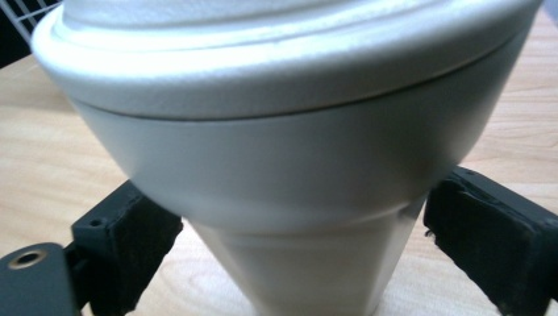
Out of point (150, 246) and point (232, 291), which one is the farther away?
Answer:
The more distant is point (232, 291).
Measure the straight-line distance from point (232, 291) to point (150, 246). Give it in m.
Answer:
My estimate is 0.105 meters.
